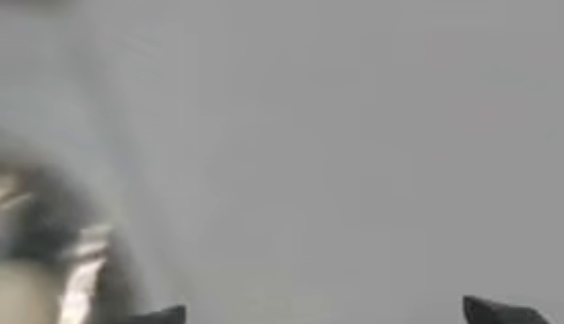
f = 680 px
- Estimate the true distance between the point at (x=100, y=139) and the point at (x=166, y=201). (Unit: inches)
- about 5.6 inches
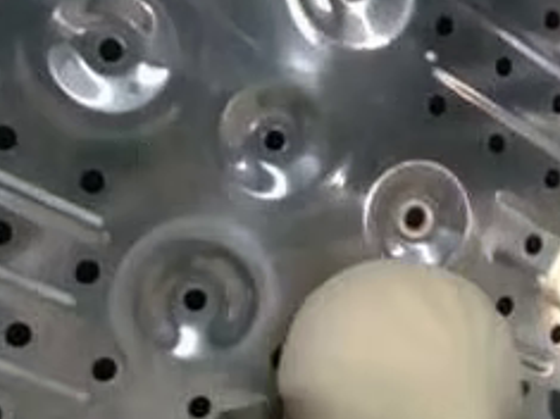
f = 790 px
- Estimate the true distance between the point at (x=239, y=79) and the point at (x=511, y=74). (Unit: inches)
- about 3.5 inches
